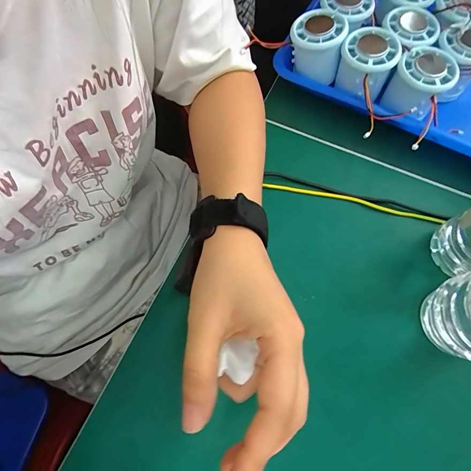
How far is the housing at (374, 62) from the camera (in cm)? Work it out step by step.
Opposite edges: (381, 27), (352, 94)
Actual size ≈ 7.6 cm
Apparent size = √((381 − 352)² + (94 − 27)²) = 73 px
Focal length ≈ 310 px
Distance from the camera = focal length × actual size ÷ apparent size = 310 × 7.6 ÷ 73 = 32.3 cm
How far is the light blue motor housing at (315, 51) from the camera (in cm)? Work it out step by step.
Opposite edges: (322, 8), (322, 84)
Actual size ≈ 8.1 cm
Apparent size = 84 − 8 = 76 px
Distance from the camera = focal length × actual size ÷ apparent size = 310 × 8.1 ÷ 76 = 33.0 cm
